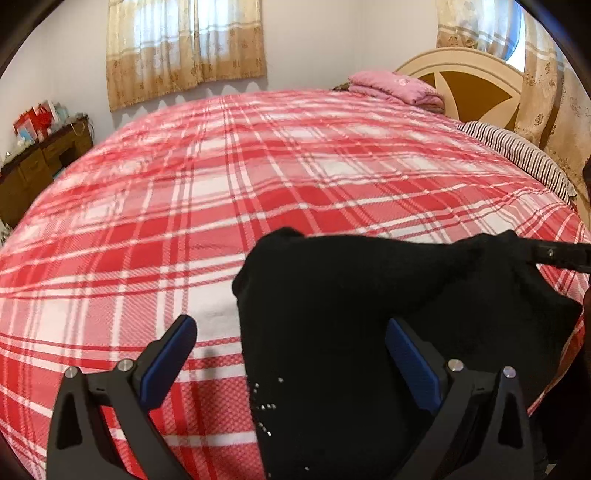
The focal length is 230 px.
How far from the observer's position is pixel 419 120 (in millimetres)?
608

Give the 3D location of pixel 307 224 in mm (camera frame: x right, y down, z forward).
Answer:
(15, -23, 182)

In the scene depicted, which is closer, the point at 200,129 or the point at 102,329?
the point at 102,329

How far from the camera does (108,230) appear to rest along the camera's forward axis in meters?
0.183

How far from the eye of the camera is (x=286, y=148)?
0.308m

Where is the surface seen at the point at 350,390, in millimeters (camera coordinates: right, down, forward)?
(28, 61, 84)

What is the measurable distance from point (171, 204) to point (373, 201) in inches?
8.19

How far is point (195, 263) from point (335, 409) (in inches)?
5.24

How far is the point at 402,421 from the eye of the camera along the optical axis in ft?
0.232

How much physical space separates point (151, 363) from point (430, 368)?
0.332 feet

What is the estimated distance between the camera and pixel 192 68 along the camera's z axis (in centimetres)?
127.0

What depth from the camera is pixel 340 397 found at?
0.083m

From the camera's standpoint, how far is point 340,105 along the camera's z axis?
654 millimetres

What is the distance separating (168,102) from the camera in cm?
147.9

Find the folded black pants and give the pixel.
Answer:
(369, 314)

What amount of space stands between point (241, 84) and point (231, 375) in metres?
2.177

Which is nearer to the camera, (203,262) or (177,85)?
(203,262)

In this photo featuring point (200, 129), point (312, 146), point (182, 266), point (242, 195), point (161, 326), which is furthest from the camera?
point (200, 129)
